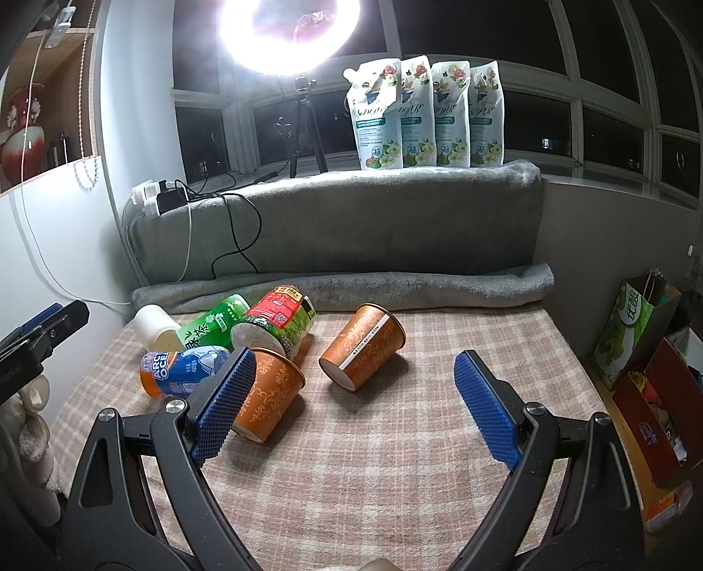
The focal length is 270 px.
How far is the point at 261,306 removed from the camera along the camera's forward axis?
0.309 meters

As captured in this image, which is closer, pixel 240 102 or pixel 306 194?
pixel 306 194

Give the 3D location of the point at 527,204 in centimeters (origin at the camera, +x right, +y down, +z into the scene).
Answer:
(27.4, -11.6, 35.0)

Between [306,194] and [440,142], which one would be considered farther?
[440,142]

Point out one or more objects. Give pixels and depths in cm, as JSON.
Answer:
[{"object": "rolled grey blanket", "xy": [343, 286], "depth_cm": 41.3}, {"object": "grey padded ledge", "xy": [333, 219], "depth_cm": 40.8}, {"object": "checked tablecloth", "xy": [395, 460], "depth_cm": 20.2}]

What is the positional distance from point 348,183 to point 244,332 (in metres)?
0.252

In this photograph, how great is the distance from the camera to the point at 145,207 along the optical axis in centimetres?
41.4

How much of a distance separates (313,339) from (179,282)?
335 mm

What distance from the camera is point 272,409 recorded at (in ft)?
0.746

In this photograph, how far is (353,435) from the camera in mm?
235

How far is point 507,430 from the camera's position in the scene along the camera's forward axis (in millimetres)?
62

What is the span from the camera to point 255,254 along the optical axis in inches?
17.74

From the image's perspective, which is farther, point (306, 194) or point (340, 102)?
point (340, 102)

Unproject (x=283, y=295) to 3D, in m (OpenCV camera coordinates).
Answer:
(-0.089, 0.022, 0.339)

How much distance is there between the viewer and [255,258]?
1.492 ft

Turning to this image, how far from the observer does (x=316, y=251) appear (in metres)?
0.436

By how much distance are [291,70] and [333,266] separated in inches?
14.93

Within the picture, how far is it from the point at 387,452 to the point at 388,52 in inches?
50.17
